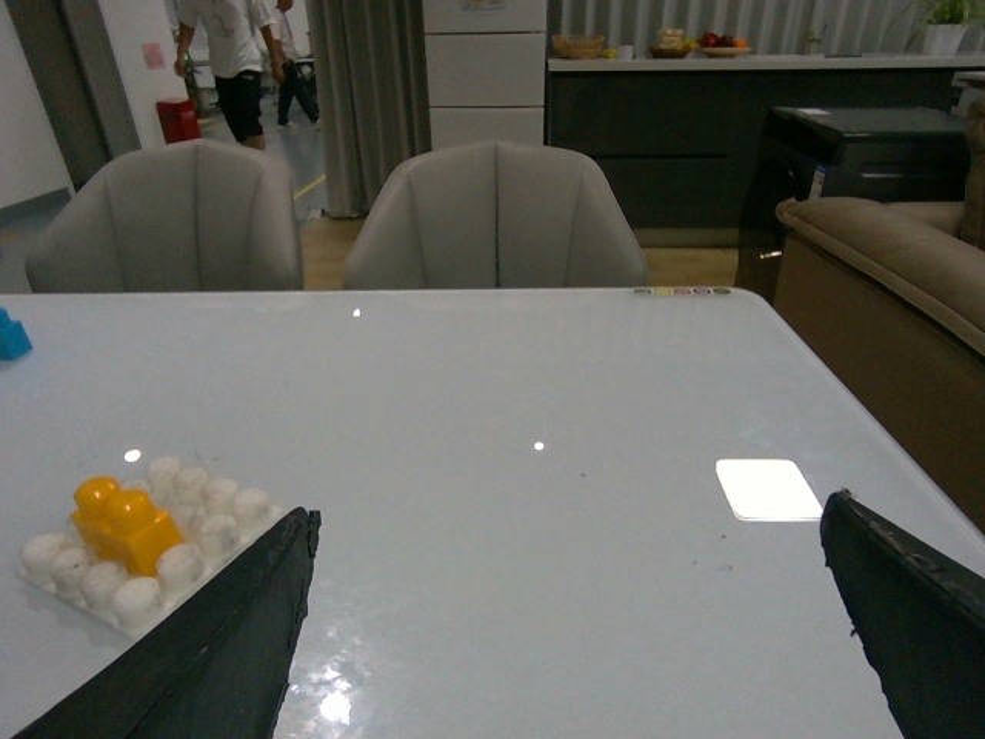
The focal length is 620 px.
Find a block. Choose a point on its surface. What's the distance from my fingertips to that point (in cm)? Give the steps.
Where the fingertips would meet: at (541, 514), depth ≈ 10.0 cm
Block: at (123, 524), depth ≈ 38.7 cm
Forward = object depth − fingertip depth = 38.7 − 10.0 = 28.7 cm
Right of the fingertips ≈ -24.3 cm
Down from the fingertips ≈ 7.1 cm
Distance = √(forward² + right² + down²) = √(28.7² + (-24.3)² + 7.1²) = 38.3 cm
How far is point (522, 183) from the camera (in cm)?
101.7
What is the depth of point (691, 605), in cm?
40.4
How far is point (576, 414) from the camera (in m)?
0.60
